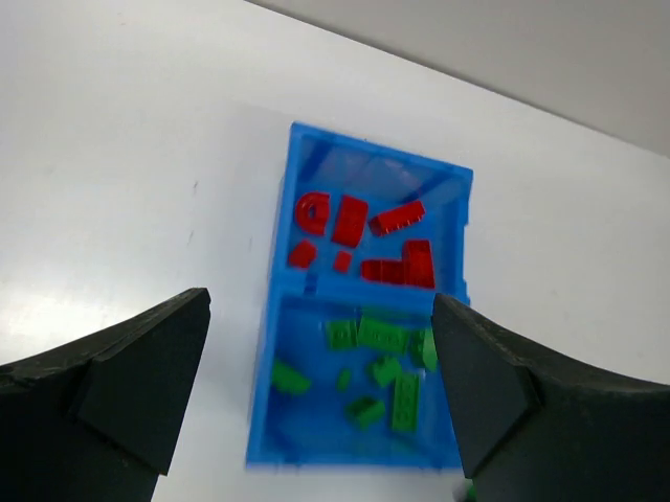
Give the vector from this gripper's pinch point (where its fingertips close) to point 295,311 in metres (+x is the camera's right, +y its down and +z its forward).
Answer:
(-0.038, 0.046, 0.310)

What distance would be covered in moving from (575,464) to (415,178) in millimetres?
411

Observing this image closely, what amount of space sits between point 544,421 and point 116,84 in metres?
0.523

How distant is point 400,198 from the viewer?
51.1 centimetres

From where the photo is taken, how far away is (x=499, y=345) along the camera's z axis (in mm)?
94

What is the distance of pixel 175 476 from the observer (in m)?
0.396

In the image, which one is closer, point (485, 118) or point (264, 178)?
point (264, 178)

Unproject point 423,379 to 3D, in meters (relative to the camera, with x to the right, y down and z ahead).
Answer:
(0.106, 0.149, 0.491)

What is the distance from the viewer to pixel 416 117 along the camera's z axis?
0.575 m

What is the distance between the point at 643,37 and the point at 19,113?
2.349 feet

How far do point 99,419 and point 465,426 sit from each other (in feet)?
0.291

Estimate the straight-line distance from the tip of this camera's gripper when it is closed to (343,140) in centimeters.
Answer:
28.5

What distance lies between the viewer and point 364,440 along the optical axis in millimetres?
421

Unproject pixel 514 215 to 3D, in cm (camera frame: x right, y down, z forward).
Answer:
(26.2, -5.7, 59.7)

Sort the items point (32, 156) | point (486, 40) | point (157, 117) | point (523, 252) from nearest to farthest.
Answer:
point (32, 156)
point (157, 117)
point (486, 40)
point (523, 252)

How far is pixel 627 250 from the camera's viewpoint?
657 mm

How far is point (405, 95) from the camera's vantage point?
577mm

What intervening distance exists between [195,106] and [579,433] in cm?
50.4

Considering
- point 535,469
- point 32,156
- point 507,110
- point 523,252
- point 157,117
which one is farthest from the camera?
point 507,110

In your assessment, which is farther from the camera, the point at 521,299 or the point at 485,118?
the point at 485,118

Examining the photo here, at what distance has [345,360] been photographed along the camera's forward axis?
0.471 metres

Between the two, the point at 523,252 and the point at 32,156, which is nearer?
the point at 32,156

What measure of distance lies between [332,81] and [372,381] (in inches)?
15.19

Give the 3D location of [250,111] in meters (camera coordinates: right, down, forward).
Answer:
(-0.102, -0.175, 0.498)

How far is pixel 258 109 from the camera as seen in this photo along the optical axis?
1.646 feet

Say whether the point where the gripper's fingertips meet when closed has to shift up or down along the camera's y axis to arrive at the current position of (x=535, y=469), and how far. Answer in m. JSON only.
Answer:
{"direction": "down", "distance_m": 0.022}

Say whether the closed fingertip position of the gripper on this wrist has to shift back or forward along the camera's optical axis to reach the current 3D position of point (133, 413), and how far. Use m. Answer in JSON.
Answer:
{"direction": "back", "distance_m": 0.054}
